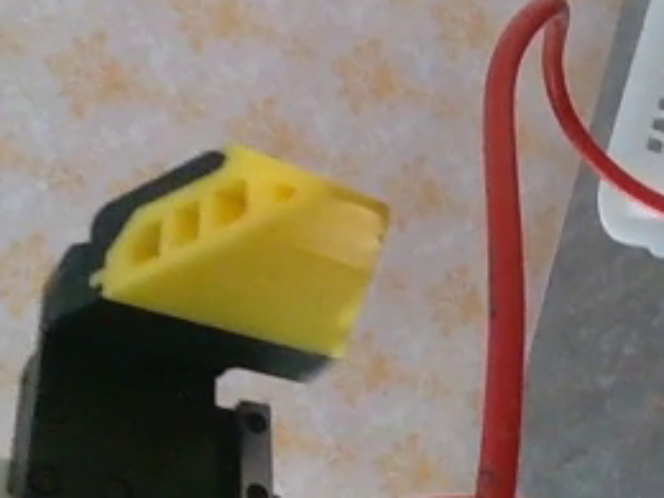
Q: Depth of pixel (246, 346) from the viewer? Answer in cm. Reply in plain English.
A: The camera sees pixel (246, 346) at a depth of 23.0cm.
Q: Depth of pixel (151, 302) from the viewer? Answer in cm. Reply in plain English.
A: The camera sees pixel (151, 302) at a depth of 21.7cm.
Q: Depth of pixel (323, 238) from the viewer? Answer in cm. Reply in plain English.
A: The camera sees pixel (323, 238) at a depth of 20.2cm.
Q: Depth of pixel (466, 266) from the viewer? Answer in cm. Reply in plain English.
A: The camera sees pixel (466, 266) at a depth of 80.3cm.
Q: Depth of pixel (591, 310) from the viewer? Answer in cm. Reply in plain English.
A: The camera sees pixel (591, 310) at a depth of 65.9cm.
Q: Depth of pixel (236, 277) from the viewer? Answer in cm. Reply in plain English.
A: The camera sees pixel (236, 277) at a depth of 21.0cm.
